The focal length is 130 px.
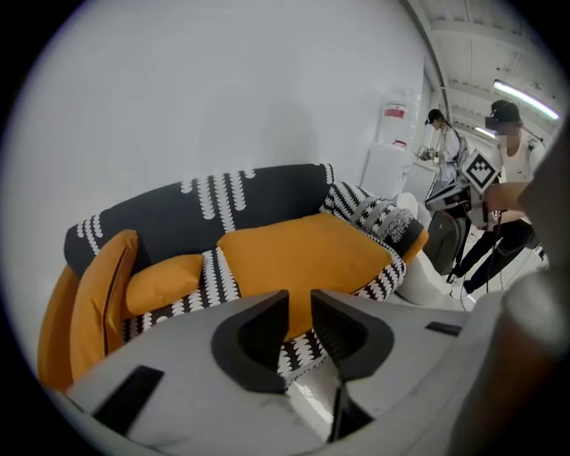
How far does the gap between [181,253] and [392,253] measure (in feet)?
2.94

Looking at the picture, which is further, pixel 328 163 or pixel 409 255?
pixel 328 163

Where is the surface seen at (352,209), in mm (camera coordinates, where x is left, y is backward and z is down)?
(-319, -658, -78)

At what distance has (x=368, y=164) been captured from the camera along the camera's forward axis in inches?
36.20

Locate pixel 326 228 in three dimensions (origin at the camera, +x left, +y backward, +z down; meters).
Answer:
(-0.123, -0.453, 0.012)

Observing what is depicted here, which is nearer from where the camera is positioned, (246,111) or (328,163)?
(246,111)

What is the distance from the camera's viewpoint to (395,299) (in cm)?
66.3

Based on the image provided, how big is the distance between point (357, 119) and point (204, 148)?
893 millimetres

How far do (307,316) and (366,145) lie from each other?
112.0 centimetres

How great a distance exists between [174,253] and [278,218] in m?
0.49

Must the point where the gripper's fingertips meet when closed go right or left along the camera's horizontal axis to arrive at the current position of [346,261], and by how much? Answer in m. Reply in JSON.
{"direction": "right", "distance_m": 0.143}

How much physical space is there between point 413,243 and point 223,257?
2.545 feet

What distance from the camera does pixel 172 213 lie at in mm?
405

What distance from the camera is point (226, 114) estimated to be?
391 mm

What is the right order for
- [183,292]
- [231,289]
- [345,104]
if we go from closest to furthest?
1. [183,292]
2. [231,289]
3. [345,104]

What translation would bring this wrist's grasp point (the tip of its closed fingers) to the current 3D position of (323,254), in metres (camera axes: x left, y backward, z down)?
(-0.079, -0.233, 0.024)

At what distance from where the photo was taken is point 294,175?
0.63m

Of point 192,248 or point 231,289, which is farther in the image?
point 192,248

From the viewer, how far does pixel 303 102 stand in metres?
0.50

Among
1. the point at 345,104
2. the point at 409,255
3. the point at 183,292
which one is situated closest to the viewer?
the point at 183,292

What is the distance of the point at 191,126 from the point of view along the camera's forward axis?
0.35 m

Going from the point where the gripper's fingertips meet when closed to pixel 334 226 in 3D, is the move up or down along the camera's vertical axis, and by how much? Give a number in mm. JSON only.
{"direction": "up", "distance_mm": 47}

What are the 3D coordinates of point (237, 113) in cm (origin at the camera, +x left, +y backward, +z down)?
(20.5, -40.9, -42.9)

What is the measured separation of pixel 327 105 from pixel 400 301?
1.23m

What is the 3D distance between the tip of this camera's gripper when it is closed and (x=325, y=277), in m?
0.21

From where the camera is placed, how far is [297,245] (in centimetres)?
36.3

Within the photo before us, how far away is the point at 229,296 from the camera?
359 millimetres
